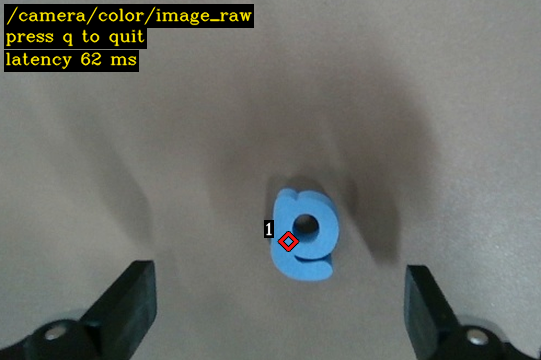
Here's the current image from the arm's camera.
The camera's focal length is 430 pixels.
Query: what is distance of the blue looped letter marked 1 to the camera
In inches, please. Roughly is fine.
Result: 6 inches.
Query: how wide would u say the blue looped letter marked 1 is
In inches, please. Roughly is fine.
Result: 1 inch.
